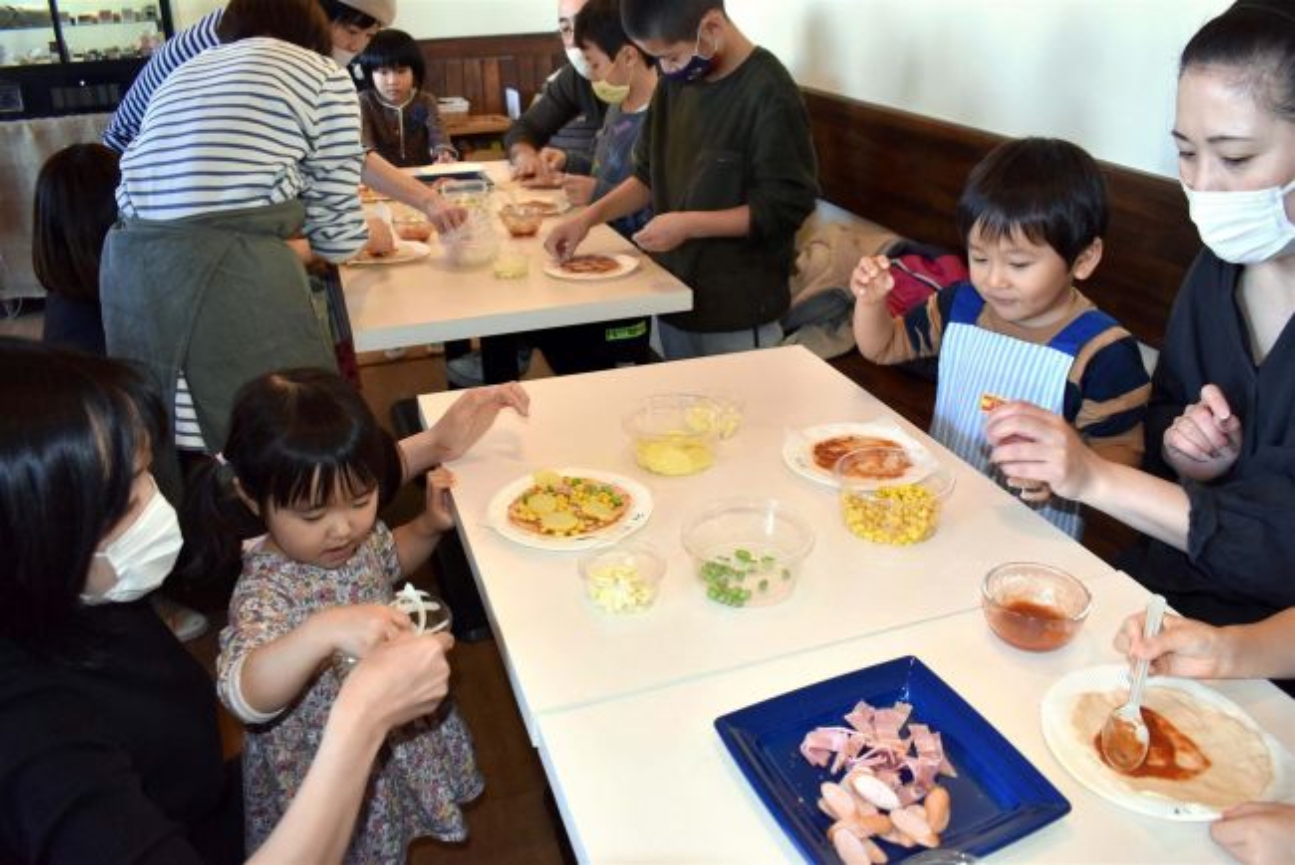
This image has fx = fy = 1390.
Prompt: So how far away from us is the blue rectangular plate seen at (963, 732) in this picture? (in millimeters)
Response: 1299 mm

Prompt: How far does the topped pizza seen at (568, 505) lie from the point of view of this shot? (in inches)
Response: 64.6 in

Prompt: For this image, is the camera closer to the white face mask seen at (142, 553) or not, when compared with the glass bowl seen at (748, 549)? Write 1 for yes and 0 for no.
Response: 1

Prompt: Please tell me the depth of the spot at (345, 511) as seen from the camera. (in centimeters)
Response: 158.3 cm

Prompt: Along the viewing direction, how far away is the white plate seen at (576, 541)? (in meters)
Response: 1.569 m

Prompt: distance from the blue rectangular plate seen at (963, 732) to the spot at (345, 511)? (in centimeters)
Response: 72.4 cm

